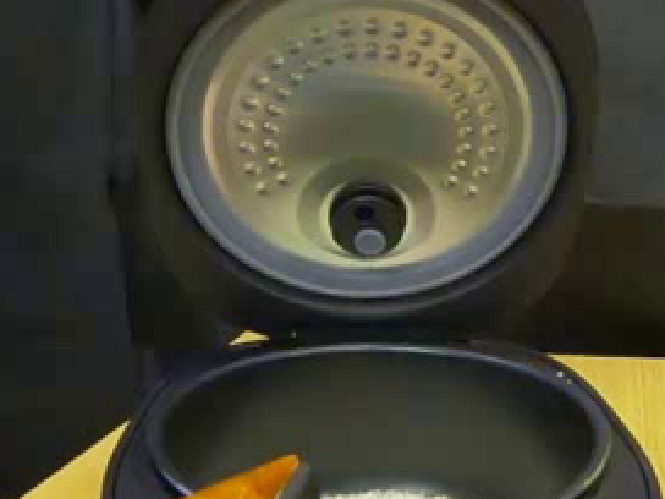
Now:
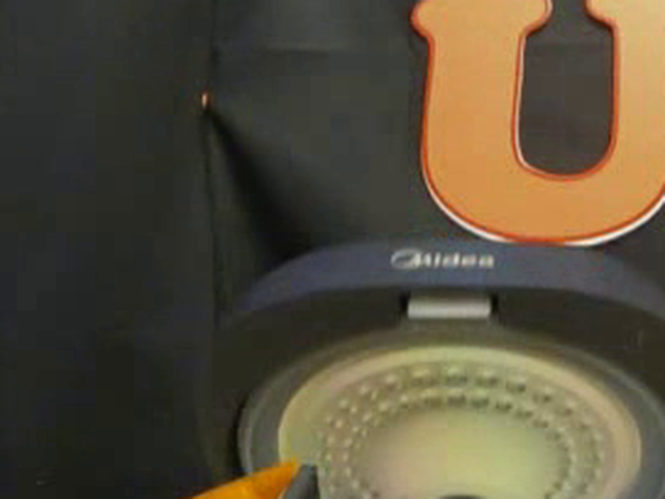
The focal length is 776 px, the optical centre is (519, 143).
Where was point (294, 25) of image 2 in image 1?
out of view
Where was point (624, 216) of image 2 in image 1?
hidden
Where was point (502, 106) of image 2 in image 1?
out of view
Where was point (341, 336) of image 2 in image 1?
out of view
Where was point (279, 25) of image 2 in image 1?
out of view
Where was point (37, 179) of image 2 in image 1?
out of view
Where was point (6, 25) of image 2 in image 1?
out of view
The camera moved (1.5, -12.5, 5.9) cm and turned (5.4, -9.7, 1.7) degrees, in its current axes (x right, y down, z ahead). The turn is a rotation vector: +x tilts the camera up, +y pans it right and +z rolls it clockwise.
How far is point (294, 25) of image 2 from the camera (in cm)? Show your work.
Match in image 1: out of view, so can't triangulate
Depth ≈ 82.8 cm
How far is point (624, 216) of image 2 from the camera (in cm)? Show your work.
Match in image 1: hidden, so can't triangulate
Depth ≈ 69.2 cm
